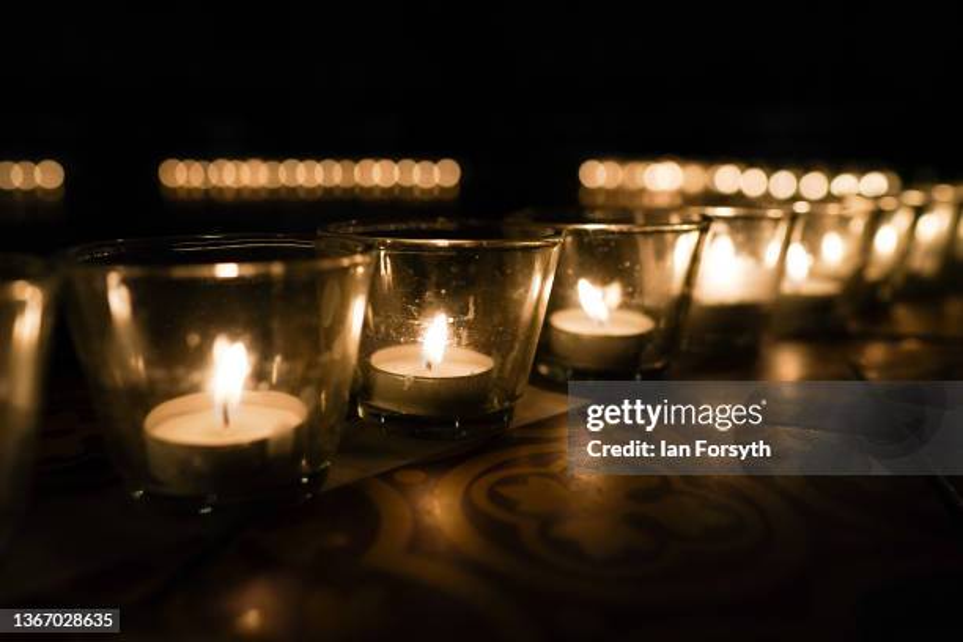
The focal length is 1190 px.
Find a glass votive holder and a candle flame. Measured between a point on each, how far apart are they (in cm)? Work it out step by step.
Glass votive holder: pixel (219, 361), depth ≈ 28.8 cm
Candle flame: pixel (228, 376), depth ≈ 29.0 cm
Gap across the image ≈ 0.4 cm
Depth gap = 29.0 − 28.8 = 0.2 cm
Straight-line distance = √(gap across the image² + depth gap²) = √(0.4² + 0.2²) = 0.4 cm
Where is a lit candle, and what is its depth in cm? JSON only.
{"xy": [224, 431], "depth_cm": 28.6}
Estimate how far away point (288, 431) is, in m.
0.285
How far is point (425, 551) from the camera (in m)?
0.272
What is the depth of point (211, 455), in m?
0.279
